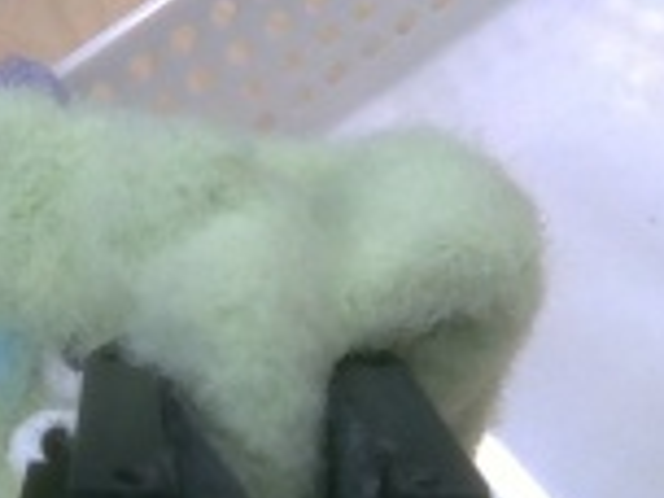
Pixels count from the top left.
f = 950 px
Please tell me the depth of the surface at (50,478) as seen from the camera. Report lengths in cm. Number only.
8.0
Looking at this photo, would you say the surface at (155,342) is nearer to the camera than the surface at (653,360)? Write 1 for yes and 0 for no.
1
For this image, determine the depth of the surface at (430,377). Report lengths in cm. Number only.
9.3
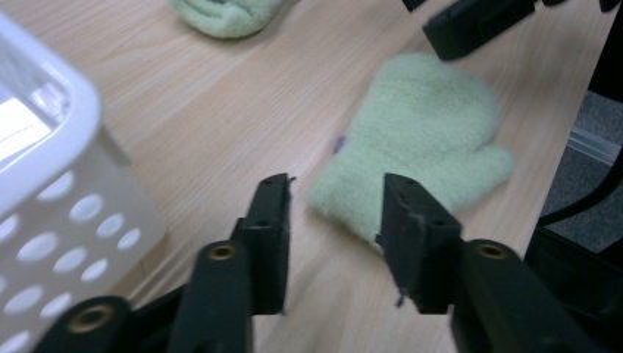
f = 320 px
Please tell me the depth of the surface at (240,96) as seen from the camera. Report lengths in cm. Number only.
19.0
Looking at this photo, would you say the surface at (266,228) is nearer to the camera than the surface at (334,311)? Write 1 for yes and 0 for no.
1
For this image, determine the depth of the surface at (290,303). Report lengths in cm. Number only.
13.4
